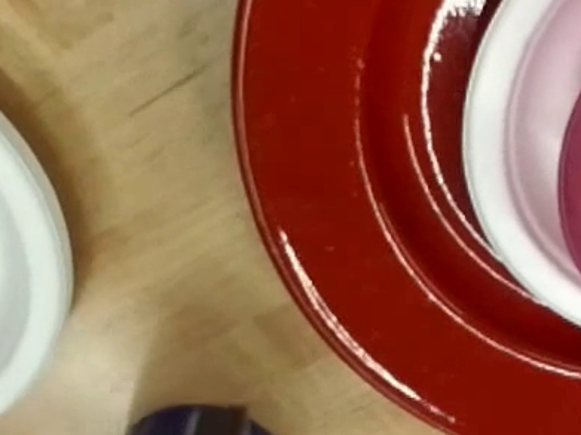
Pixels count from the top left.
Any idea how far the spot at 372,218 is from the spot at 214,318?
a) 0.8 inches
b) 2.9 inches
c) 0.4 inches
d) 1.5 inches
b) 2.9 inches
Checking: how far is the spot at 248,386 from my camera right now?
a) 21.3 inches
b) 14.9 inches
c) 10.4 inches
b) 14.9 inches
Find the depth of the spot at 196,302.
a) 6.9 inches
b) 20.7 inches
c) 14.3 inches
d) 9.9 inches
c) 14.3 inches
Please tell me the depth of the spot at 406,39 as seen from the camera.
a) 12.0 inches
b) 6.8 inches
a) 12.0 inches
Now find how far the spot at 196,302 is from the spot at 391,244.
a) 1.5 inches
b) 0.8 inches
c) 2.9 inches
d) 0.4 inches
c) 2.9 inches
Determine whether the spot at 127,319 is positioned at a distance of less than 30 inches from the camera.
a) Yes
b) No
a) Yes
